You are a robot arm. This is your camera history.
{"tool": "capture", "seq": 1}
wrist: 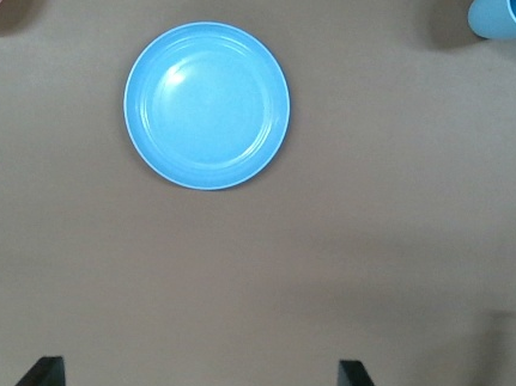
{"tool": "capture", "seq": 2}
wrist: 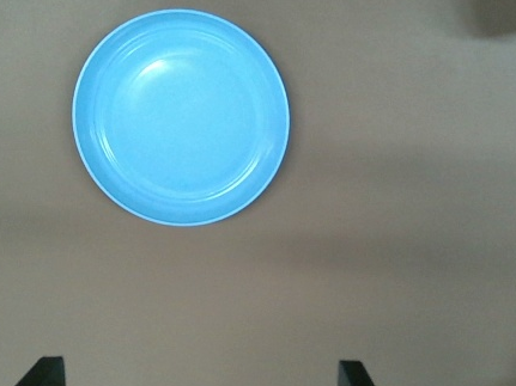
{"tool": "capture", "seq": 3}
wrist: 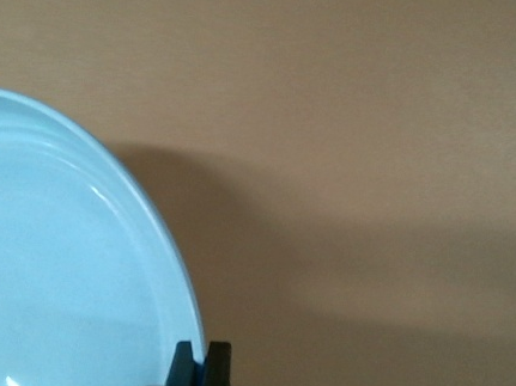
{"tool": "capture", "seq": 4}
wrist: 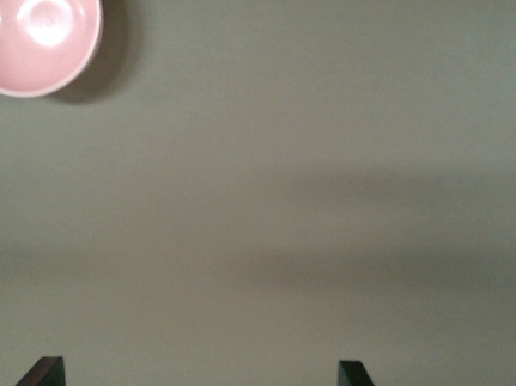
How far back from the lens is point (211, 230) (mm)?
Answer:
Approximately 454 millimetres
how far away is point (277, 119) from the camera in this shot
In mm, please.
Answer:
Approximately 433 millimetres
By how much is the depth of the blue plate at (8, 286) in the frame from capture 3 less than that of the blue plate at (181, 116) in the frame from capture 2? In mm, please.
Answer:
263 millimetres
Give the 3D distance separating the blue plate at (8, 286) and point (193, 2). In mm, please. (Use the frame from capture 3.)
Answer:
Approximately 173 millimetres
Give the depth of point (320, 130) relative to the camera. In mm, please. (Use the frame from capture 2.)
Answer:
Approximately 458 millimetres
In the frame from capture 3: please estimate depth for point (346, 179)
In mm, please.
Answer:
Approximately 258 millimetres
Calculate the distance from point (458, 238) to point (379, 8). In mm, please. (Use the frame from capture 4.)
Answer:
Approximately 228 millimetres
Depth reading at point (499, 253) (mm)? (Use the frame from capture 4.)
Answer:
Approximately 458 millimetres
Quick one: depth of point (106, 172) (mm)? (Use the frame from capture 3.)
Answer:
Approximately 159 millimetres
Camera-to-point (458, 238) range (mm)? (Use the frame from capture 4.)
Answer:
Approximately 454 millimetres
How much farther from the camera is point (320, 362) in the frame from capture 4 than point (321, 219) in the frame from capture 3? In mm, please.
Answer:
221 millimetres
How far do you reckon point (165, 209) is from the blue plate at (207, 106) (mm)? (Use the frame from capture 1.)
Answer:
Approximately 144 millimetres
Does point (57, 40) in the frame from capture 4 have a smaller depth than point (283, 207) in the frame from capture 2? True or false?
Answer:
True
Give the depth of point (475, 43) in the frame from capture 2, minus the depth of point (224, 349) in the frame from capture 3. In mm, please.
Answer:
293 millimetres
